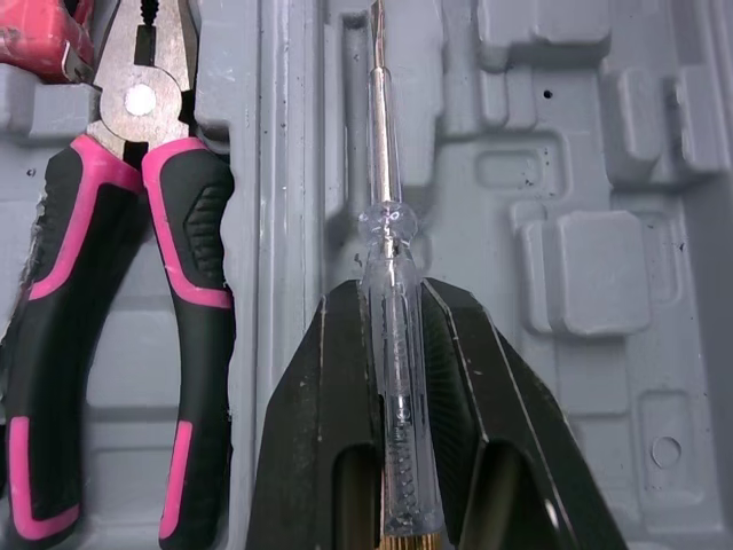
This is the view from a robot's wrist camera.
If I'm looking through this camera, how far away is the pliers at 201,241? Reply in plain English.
11.3 centimetres or so.
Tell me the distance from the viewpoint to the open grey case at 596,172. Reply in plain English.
It's about 12.0 centimetres away.
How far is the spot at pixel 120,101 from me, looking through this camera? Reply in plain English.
It's roughly 11.9 centimetres from the lens.
